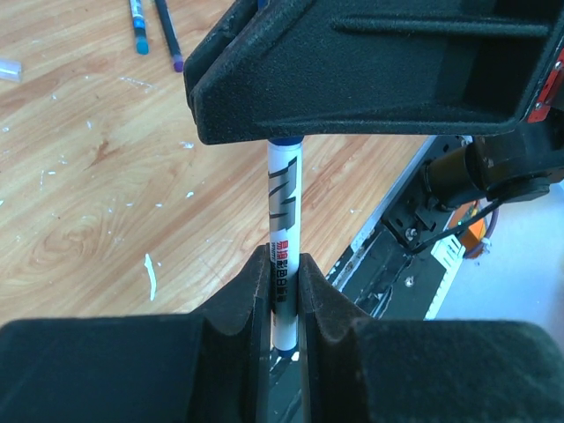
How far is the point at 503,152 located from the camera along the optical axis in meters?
0.301

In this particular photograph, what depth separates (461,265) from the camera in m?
0.412

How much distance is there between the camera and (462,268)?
1.349 ft

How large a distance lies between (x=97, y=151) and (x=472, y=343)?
282 mm

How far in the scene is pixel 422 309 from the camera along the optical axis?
36.2 cm

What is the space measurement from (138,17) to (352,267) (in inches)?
11.60

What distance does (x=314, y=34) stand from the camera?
0.232 ft

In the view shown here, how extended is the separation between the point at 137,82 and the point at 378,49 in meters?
0.262

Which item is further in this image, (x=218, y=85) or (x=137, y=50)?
(x=137, y=50)

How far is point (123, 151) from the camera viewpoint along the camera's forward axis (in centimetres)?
26.5

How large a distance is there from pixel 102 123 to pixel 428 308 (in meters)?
0.356

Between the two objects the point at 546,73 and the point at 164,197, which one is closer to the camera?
the point at 546,73

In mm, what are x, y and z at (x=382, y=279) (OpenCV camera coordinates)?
(97, 66, 351)

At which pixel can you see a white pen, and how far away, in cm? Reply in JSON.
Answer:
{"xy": [284, 211], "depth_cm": 10.6}

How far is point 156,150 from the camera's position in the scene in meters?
0.277

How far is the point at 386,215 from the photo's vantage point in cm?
36.8

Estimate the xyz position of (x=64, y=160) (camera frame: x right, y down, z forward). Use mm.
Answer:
(-160, -39, 244)

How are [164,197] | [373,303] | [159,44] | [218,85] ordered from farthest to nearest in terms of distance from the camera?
[373,303]
[159,44]
[164,197]
[218,85]
